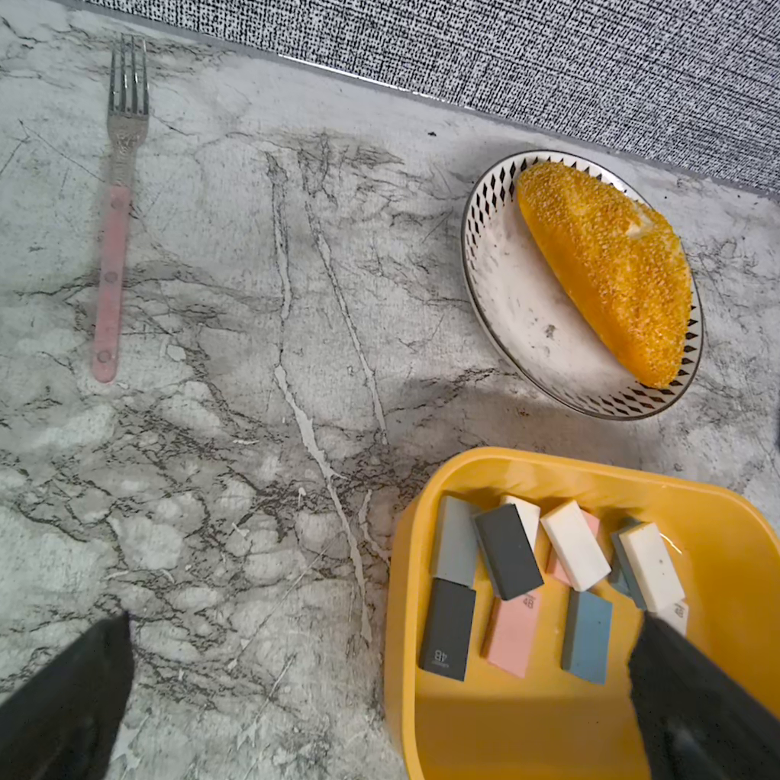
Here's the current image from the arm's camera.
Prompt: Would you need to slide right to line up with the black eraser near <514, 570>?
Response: Yes

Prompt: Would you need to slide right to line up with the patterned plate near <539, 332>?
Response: Yes

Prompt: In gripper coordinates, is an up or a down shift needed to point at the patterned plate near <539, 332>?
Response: Down

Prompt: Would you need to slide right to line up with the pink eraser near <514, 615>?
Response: Yes

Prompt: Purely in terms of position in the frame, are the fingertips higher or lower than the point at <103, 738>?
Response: Higher

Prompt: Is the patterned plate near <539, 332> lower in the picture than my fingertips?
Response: No

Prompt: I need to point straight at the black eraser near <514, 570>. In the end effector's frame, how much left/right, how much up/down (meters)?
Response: Right by 0.08 meters and down by 0.14 meters

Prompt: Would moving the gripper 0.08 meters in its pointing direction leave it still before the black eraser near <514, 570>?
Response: Yes

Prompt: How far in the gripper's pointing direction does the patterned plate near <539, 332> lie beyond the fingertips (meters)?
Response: 0.27 meters

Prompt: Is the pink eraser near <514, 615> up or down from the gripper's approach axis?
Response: Down

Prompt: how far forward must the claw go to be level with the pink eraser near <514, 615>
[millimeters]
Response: 135 millimeters

